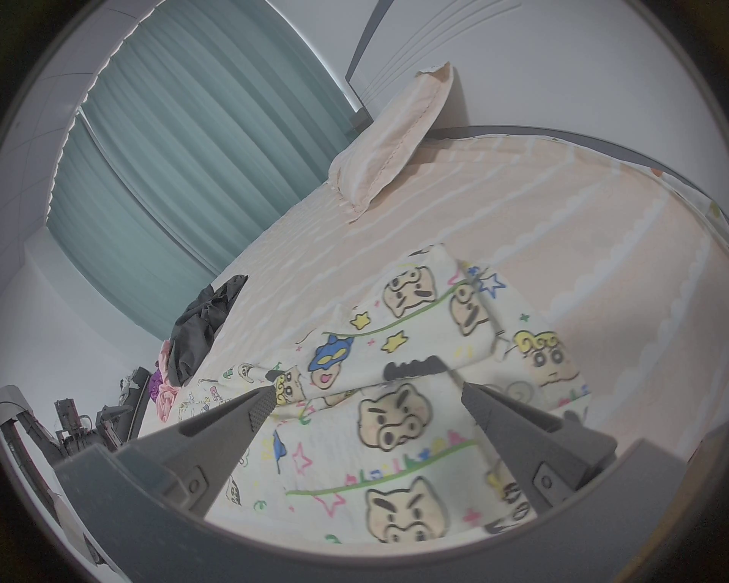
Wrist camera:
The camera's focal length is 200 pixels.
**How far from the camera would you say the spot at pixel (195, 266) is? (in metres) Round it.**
1.42 meters

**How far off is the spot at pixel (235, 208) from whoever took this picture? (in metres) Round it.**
1.30 meters

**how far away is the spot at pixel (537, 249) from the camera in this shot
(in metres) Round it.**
0.15 meters

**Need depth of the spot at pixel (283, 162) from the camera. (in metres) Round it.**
1.22 meters

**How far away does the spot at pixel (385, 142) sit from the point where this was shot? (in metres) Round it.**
0.38 meters

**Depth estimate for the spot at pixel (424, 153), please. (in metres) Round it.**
0.44 meters

